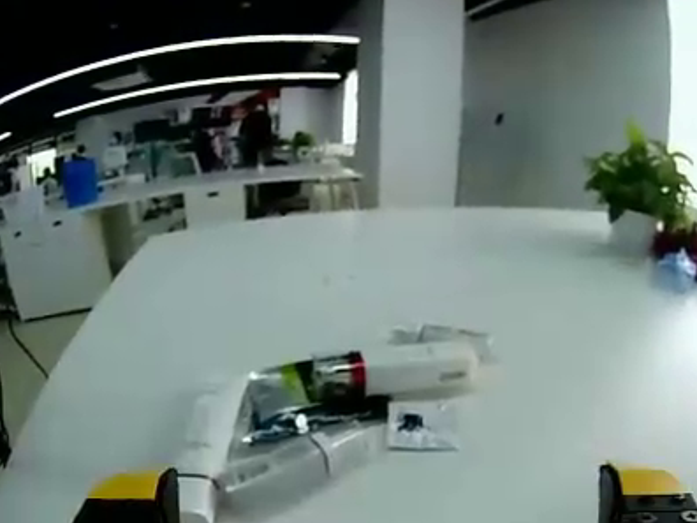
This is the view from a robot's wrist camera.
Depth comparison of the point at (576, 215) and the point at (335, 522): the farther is the point at (576, 215).
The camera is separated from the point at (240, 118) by 15.3ft.
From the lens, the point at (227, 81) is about 16.9ft away.
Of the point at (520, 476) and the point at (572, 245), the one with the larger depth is the point at (572, 245).
